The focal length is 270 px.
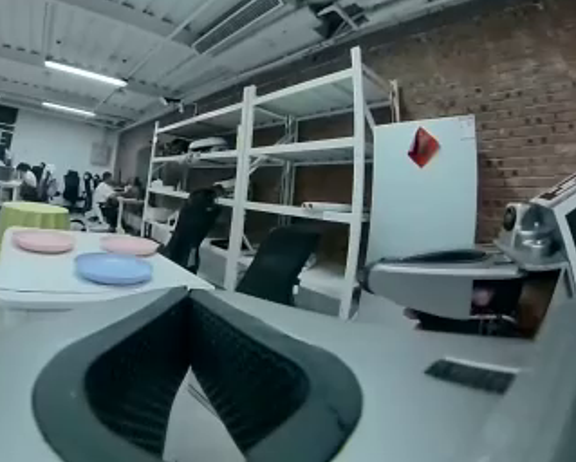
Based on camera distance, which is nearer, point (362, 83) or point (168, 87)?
point (362, 83)

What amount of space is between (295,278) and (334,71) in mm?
1887

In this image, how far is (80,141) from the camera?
427.3 cm

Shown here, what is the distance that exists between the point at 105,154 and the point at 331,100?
16.476 ft

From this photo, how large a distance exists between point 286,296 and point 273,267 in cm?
33.9

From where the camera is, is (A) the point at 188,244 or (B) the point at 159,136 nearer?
(A) the point at 188,244

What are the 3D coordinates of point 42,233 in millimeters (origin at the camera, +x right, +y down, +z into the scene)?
(-1037, 85, 898)

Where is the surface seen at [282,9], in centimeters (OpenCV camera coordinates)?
(8.2, -180.2, 184.2)

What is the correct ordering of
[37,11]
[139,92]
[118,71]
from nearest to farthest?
[37,11] < [118,71] < [139,92]

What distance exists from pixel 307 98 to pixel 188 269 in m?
1.675

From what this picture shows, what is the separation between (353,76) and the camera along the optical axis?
151.7 cm

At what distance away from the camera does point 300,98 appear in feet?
6.534

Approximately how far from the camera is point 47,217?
1.676 m

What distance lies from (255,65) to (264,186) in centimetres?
140.7

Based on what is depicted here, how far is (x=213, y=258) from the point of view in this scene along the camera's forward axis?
10.261ft

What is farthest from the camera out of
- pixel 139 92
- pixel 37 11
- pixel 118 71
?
pixel 139 92

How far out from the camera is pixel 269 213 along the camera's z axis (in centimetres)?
285.9

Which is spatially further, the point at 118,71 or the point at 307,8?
the point at 118,71

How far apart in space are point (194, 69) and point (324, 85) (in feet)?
9.007

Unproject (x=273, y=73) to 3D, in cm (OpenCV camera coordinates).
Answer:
(-7.5, -173.3, 274.8)

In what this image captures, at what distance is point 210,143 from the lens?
2.695 metres

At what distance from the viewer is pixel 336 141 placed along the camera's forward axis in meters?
1.630

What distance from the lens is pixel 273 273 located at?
4.507 feet
